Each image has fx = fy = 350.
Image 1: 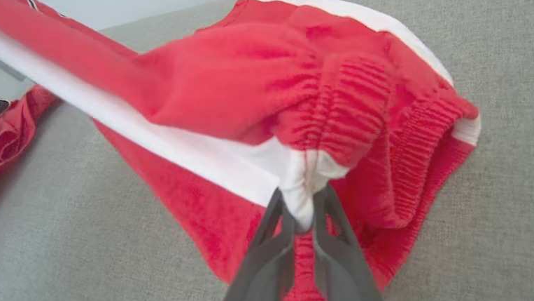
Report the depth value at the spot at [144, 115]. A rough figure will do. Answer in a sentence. The photo places the spot at [144, 115] at a depth of 11 cm.
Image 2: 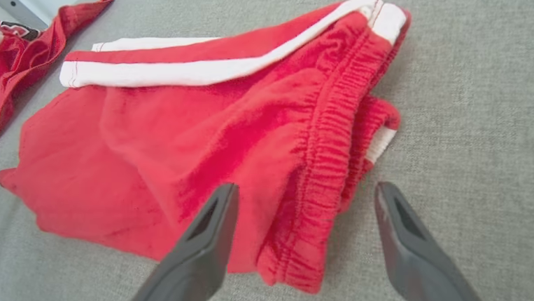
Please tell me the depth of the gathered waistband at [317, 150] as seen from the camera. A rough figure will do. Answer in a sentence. The range from the camera to the gathered waistband at [317, 150] is 13 cm.
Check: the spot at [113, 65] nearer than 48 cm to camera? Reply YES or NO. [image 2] YES
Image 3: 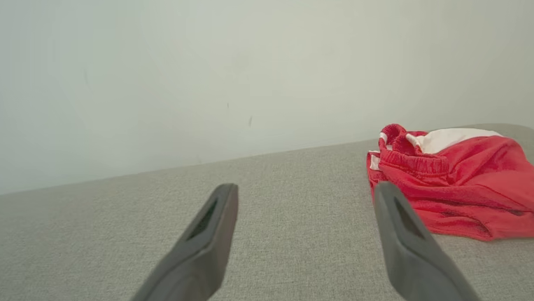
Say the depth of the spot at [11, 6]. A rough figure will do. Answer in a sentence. By my estimate, the spot at [11, 6] is 59 cm from the camera.
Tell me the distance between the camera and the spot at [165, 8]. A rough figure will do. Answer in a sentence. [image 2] The camera is separated from the spot at [165, 8] by 34 cm.
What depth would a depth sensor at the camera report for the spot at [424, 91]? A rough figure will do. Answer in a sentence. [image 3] Along the camera's viewing axis, the spot at [424, 91] is 57 cm out.
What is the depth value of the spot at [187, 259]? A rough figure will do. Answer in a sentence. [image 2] The distance from the camera to the spot at [187, 259] is 8 cm.
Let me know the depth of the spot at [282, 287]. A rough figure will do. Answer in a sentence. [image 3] Measured from the camera, the spot at [282, 287] is 26 cm away.
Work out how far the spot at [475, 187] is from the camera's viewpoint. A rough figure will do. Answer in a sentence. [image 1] The estimated depth of the spot at [475, 187] from the camera is 15 cm.
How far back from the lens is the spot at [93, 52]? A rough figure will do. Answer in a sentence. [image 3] From where the picture was taken, the spot at [93, 52] is about 61 cm away.
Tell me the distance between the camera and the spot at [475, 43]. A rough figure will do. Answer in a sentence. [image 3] The distance from the camera to the spot at [475, 43] comes out to 53 cm.
